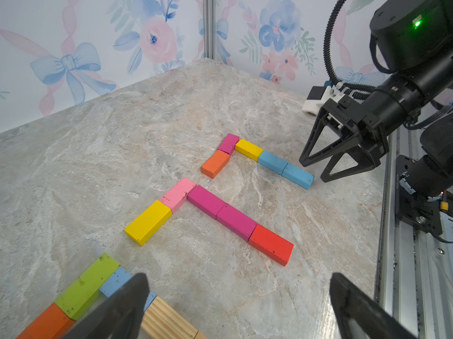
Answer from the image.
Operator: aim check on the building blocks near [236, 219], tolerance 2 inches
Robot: No
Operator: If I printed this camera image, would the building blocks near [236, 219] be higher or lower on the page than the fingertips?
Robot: The building blocks near [236, 219] is higher in the camera image.
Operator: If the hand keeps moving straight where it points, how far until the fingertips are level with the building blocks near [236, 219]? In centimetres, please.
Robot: It's 16.9 centimetres.
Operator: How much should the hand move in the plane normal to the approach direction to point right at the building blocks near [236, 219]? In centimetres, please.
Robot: Go 0.5 centimetres left and 10.7 centimetres down.
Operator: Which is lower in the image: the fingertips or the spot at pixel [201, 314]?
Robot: In the image, the spot at pixel [201, 314] appears lower than the fingertips.
